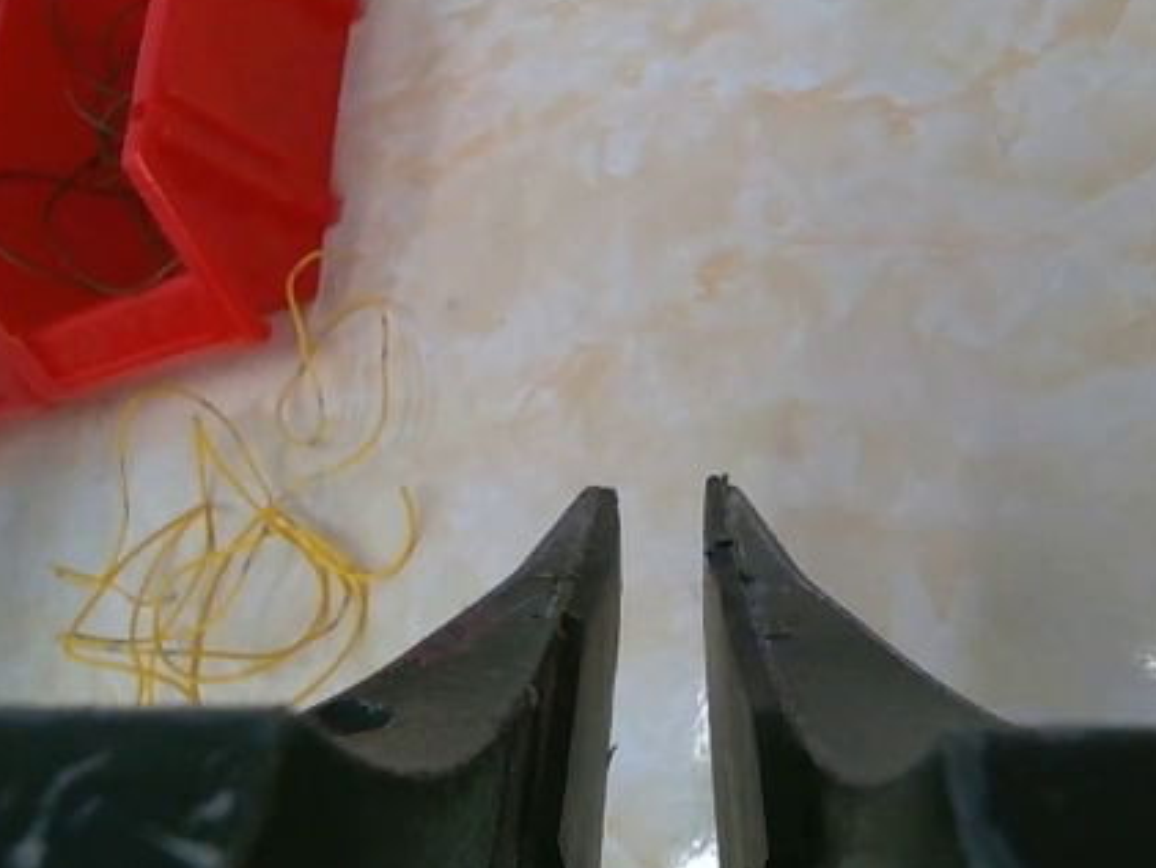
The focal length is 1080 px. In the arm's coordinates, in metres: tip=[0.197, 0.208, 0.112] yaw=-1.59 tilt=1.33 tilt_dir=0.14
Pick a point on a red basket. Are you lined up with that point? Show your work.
Red basket: at (245, 4)
Where the gripper would land if it went straight down: (927, 621)
Gap right in the picture ~ -0.200 m
Gap up in the picture ~ 0.216 m
Picture right, in the arm's axes = (cos(yaw), sin(yaw)) = (cos(-1.59), sin(-1.59)) = (-0.019, -1.000)
Picture up, in the arm's axes = (-sin(yaw), cos(yaw)) = (1.000, -0.019)
Move = gap right * picture right + gap up * picture up = -0.200 * (-0.019, -1.000) + 0.216 * (1.000, -0.019) = (0.220, 0.196) m
New position = tip + move = (0.197, 0.208) + (0.220, 0.196) = (0.417, 0.404) m
Distance to move = sqrt(0.220**2 + 0.196**2) = 0.295 m
Lined up (within 0.02 m)? 0.295 >= 0.02, so no
